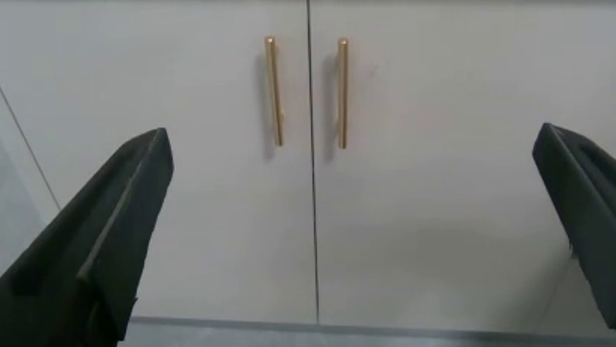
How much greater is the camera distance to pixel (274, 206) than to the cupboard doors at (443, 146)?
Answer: 97 mm
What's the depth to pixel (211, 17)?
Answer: 544 mm
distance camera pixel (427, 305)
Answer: 891 mm
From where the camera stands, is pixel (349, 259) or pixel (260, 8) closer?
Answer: pixel (260, 8)
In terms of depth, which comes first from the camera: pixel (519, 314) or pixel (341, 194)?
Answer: pixel (341, 194)
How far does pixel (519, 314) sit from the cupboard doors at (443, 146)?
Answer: 443 mm
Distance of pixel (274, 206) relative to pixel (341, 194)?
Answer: 105 mm
